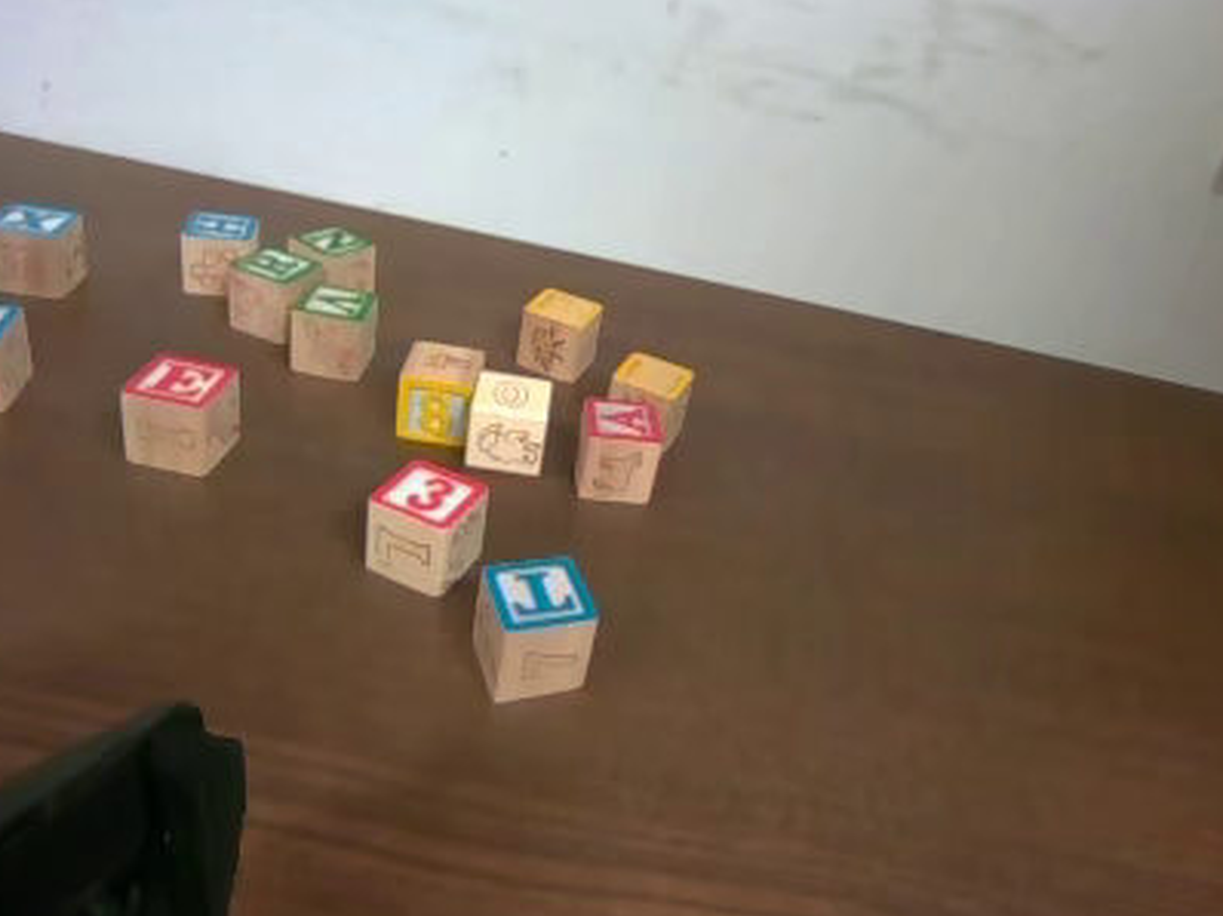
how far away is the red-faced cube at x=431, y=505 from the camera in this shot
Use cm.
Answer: about 33.2 centimeters
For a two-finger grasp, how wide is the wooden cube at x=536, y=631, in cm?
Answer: about 3.9 centimeters
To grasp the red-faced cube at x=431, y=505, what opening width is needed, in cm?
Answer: about 3.9 centimeters
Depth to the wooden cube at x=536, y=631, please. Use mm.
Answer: about 297 millimeters
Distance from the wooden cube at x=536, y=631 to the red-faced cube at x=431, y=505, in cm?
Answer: about 6.4 centimeters
